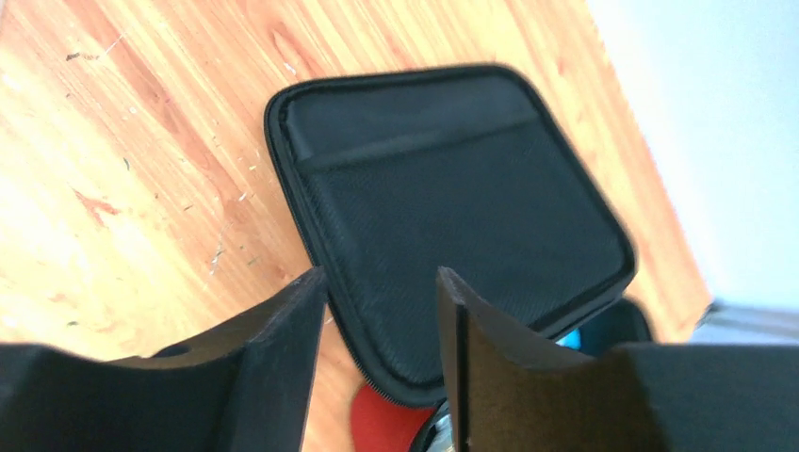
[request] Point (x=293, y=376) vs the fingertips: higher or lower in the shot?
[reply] lower
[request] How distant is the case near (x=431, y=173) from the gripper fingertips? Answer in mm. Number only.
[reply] 148
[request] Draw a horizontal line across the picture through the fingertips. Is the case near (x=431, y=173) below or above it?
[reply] above
